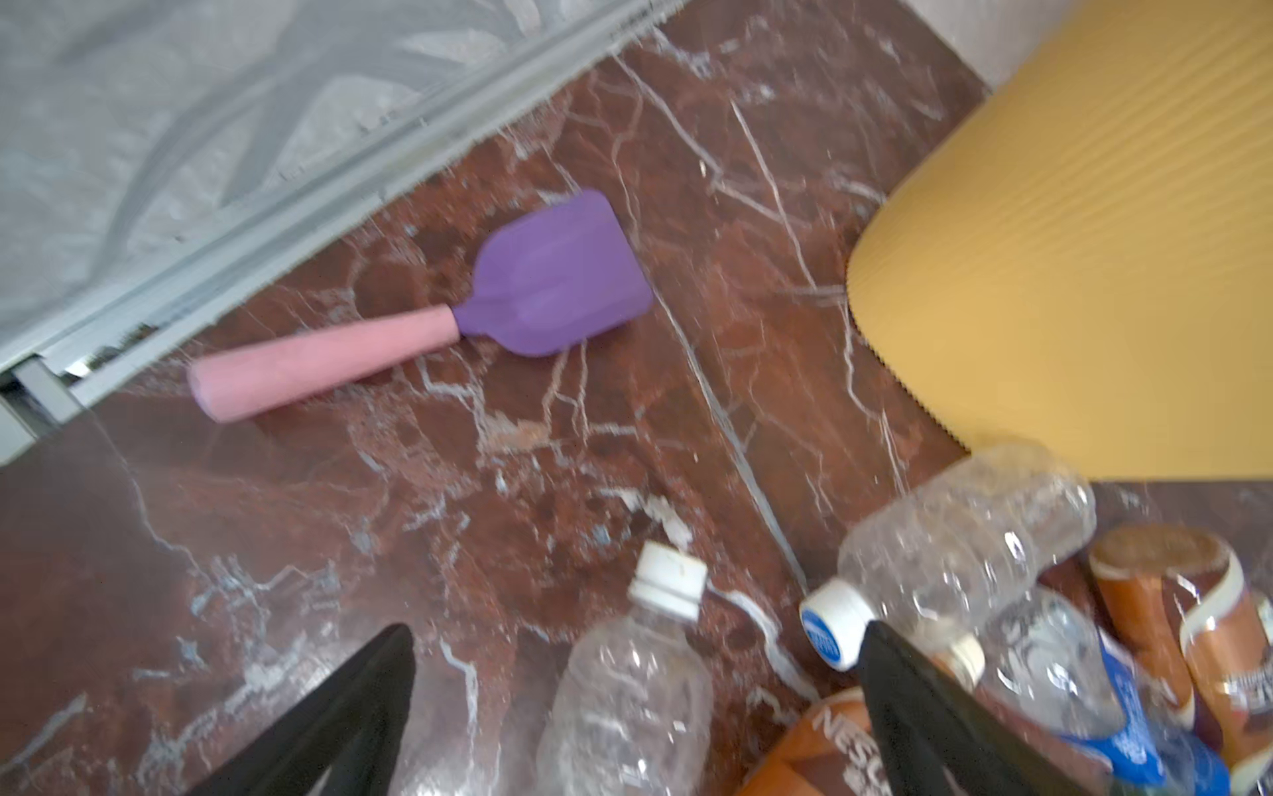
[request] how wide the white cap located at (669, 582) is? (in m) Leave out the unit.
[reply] 0.030
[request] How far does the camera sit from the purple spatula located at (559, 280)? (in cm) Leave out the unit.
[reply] 23.5
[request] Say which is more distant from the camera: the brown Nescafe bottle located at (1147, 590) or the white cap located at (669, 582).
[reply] brown Nescafe bottle
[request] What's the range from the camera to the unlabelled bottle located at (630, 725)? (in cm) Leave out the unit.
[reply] 16.8
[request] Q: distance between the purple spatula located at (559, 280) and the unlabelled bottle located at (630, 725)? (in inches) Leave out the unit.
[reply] 7.4
